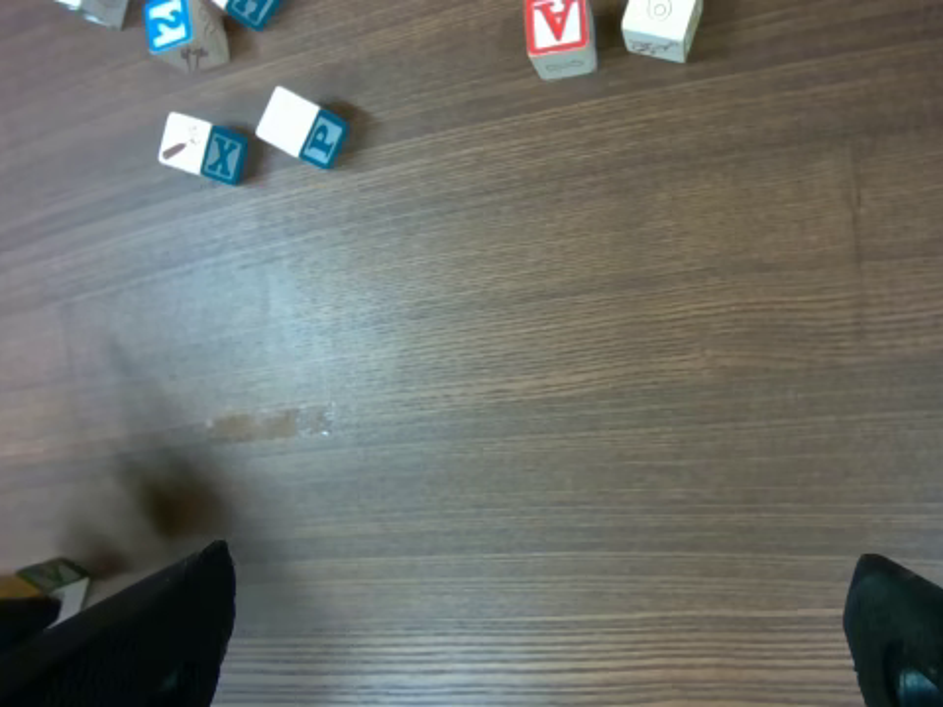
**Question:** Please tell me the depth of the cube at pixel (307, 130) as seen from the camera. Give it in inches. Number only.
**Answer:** 13.3

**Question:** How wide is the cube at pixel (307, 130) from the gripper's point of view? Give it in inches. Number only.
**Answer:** 1.2

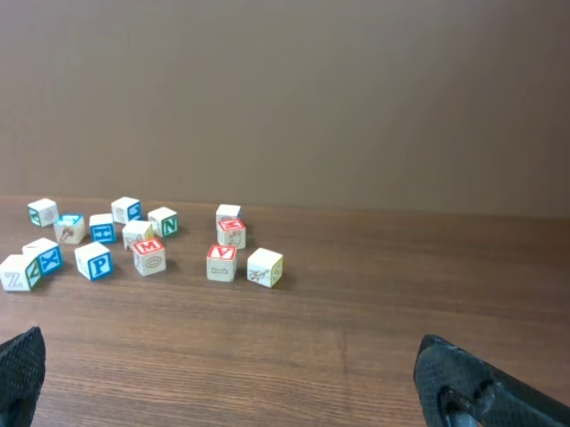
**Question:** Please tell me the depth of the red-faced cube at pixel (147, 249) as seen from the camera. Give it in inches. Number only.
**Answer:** 17.6

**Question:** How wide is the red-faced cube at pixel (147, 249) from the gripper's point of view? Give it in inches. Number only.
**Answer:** 1.3

